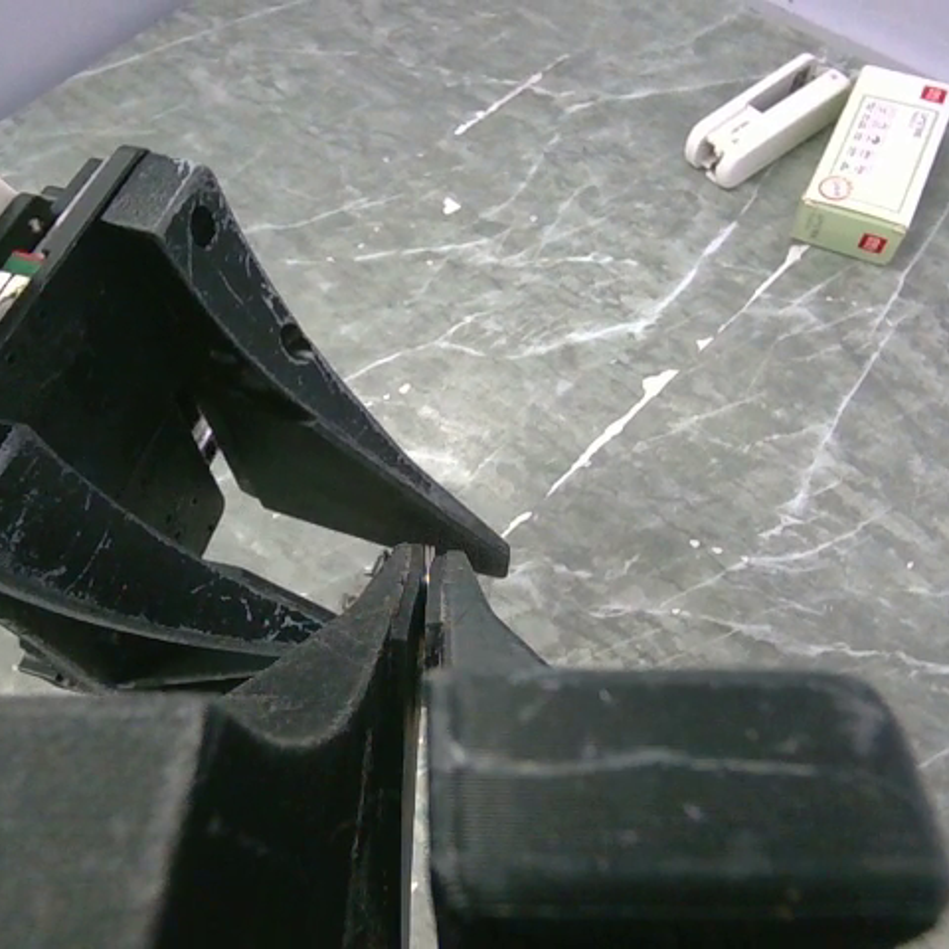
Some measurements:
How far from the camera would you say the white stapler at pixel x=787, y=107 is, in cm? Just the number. 45.6
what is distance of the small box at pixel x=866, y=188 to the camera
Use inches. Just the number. 16.3
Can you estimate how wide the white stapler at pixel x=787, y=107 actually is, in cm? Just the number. 4.4
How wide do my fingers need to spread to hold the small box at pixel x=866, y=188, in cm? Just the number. 5.4
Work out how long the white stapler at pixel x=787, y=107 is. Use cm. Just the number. 10.0
